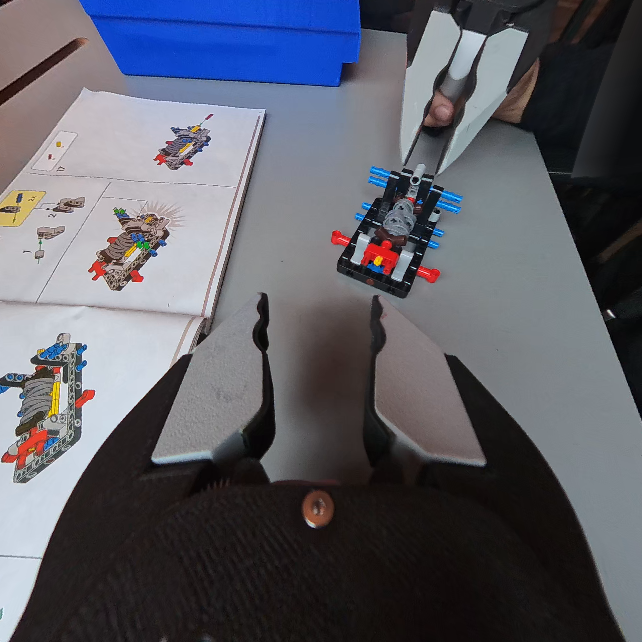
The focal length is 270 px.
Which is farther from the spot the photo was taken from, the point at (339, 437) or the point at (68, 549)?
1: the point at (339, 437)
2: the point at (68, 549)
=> 1
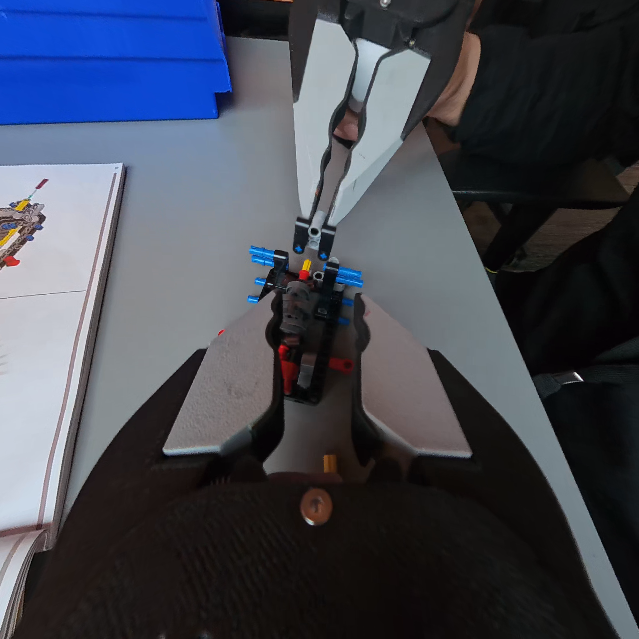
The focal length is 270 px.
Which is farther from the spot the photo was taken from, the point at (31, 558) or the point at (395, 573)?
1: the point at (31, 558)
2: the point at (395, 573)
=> 1
